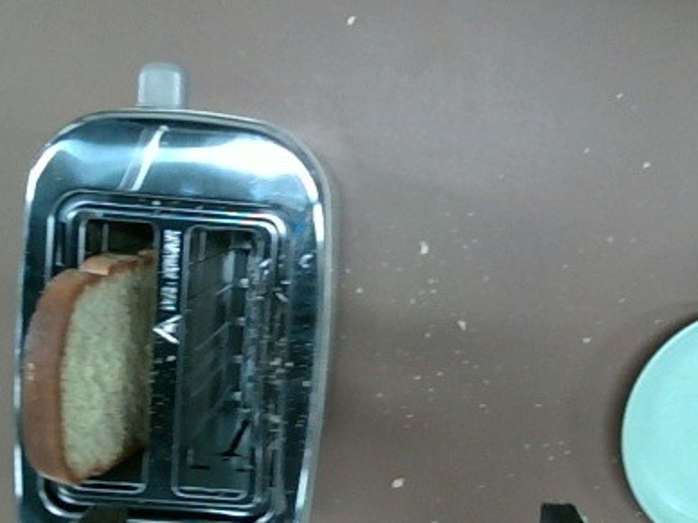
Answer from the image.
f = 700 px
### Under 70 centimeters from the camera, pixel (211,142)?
yes

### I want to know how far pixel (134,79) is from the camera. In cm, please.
51.8

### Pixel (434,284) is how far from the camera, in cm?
53.0

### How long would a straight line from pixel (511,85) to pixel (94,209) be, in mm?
318

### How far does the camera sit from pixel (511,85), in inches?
20.3

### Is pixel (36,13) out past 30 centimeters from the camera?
yes

